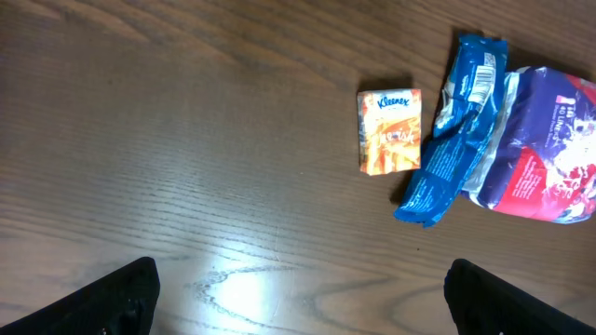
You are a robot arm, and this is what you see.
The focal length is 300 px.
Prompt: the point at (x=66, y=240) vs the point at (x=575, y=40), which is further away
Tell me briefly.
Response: That would be the point at (x=575, y=40).

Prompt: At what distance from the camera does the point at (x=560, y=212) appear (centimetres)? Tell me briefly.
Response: That's 28.6cm.

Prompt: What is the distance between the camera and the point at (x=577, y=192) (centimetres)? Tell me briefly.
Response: Roughly 27.9cm from the viewpoint.

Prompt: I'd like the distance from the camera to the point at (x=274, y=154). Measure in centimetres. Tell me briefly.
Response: That's 28.1cm.

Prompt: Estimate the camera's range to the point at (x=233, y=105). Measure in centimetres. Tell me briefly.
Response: The depth is 26.5cm.

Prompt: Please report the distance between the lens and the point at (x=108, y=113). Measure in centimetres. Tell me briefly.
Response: 24.7cm, roughly.

